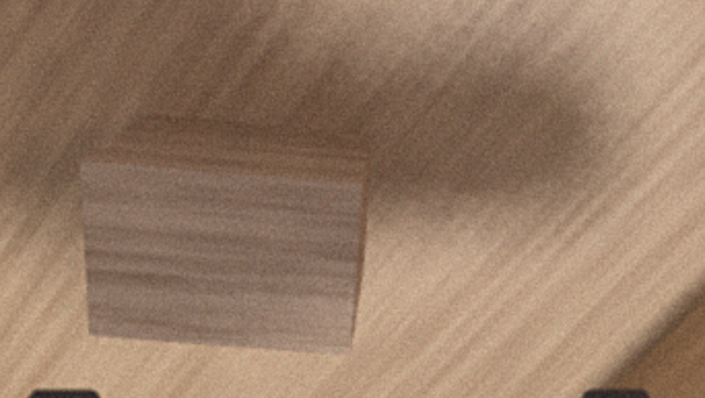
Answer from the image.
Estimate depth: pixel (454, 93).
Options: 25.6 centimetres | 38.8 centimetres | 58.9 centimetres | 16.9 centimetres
16.9 centimetres

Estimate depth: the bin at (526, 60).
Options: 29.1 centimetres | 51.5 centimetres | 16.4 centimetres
16.4 centimetres

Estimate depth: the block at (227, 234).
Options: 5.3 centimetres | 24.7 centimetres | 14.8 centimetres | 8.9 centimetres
14.8 centimetres

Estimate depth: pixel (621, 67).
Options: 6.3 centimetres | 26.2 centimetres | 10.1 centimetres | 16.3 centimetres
16.3 centimetres

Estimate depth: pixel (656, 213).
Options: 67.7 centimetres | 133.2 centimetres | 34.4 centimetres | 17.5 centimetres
17.5 centimetres

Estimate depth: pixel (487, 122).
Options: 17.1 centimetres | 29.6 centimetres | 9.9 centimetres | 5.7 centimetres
17.1 centimetres

